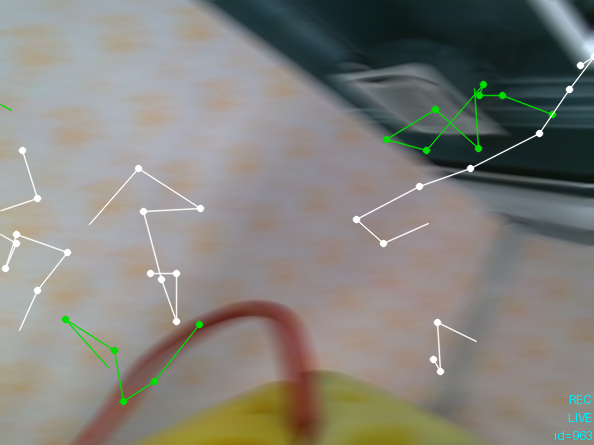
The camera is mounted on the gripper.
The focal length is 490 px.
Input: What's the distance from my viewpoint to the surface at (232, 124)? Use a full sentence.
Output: In this image, the depth of the surface at (232, 124) is roughly 0.68 m.
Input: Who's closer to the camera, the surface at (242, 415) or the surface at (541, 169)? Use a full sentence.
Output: Comparing the surface at (242, 415) and the surface at (541, 169), the smaller distance from the camera belongs to the surface at (242, 415).
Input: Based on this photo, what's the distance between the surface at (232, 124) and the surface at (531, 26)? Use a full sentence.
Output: The straight-line distance between the surface at (232, 124) and the surface at (531, 26) is 3.16 m.
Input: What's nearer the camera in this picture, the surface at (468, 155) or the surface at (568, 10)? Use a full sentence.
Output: Between the surface at (468, 155) and the surface at (568, 10), the one that comes first in depth is the surface at (568, 10).
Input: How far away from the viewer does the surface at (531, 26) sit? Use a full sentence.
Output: Relative to the camera, the surface at (531, 26) sits at a depth of 3.13 m.
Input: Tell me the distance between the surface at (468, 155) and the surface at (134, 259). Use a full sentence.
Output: A string stretched from the surface at (468, 155) to the surface at (134, 259) would measure 3.76 m.
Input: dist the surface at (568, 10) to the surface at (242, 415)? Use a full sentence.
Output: The actual distance between the surface at (568, 10) and the surface at (242, 415) is close to 2.22 m.
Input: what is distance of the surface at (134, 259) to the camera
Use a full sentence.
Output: In camera coordinates, the surface at (134, 259) has a depth of 0.65 m.
